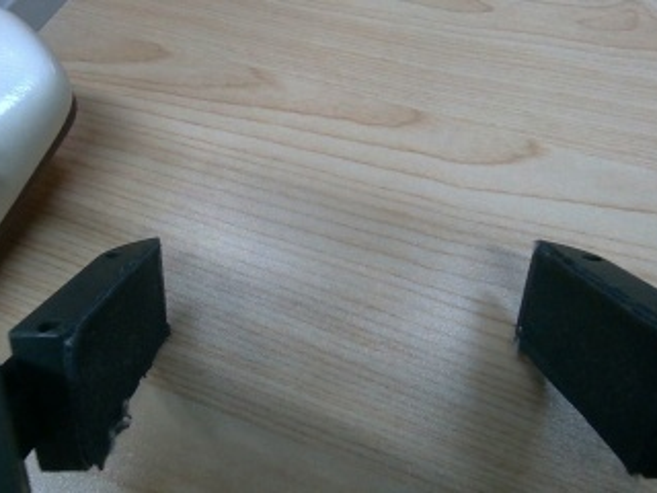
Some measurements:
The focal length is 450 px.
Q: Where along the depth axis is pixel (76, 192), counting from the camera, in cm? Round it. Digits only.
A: 12
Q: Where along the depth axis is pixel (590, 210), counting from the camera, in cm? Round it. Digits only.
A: 12
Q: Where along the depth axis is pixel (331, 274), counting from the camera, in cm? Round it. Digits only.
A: 11
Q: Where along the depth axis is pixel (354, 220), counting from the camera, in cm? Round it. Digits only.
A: 12
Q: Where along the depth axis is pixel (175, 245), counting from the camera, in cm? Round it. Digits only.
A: 11
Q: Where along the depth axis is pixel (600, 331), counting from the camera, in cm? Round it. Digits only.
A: 7
